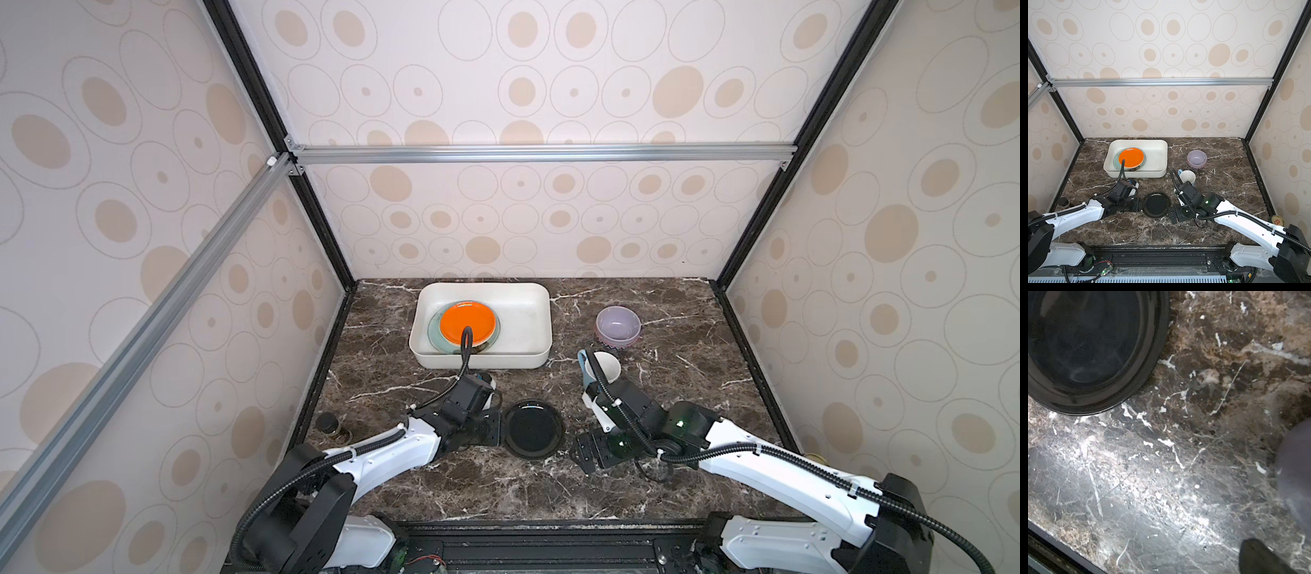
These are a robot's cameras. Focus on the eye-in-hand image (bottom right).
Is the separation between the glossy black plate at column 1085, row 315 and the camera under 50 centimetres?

yes

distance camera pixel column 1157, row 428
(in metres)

about 0.202 metres

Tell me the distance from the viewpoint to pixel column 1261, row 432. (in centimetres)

about 19.6 centimetres

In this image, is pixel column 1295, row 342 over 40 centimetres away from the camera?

no

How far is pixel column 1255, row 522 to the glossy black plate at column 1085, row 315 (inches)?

about 8.3 inches

